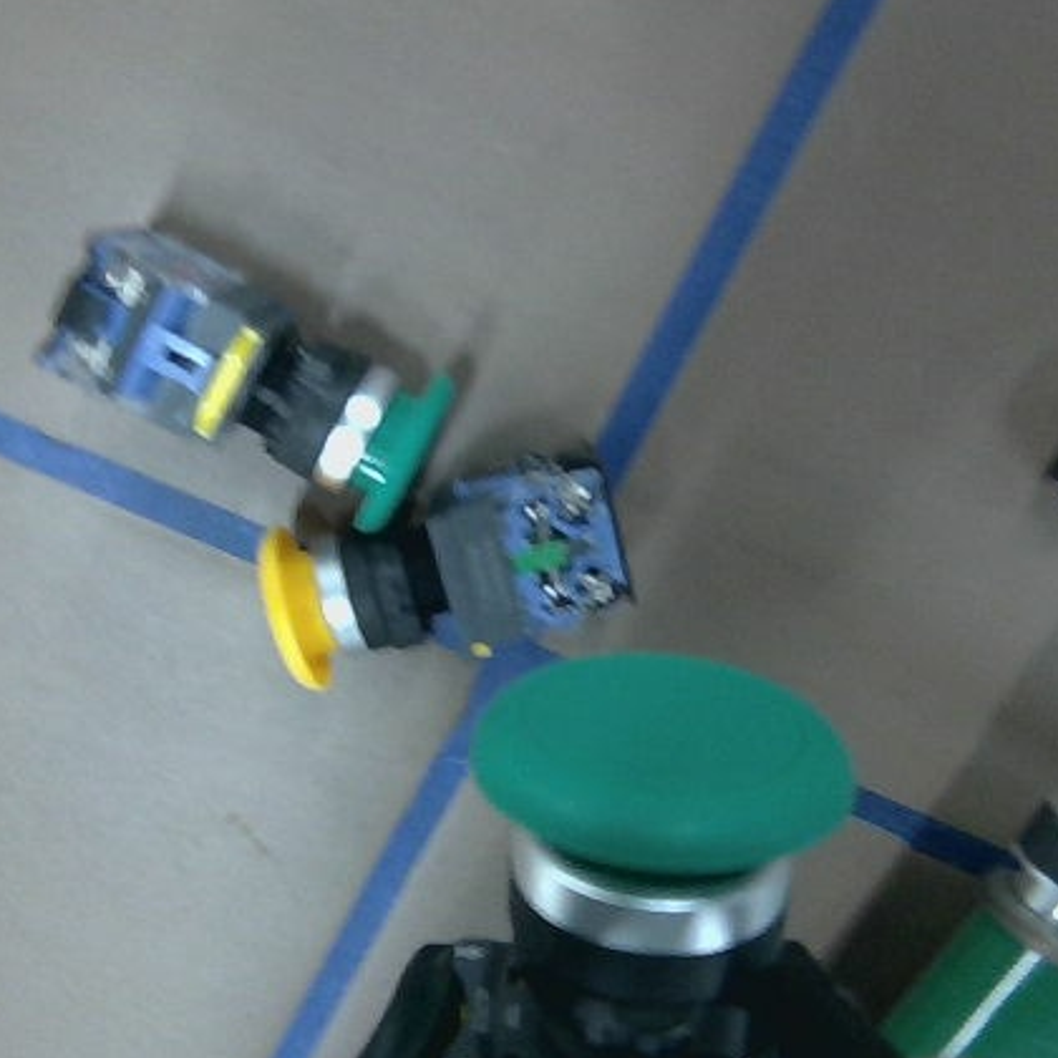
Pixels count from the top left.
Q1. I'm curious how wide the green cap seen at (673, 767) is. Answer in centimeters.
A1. ~3.9 centimeters

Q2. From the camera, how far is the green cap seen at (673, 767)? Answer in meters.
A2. ~0.119 meters

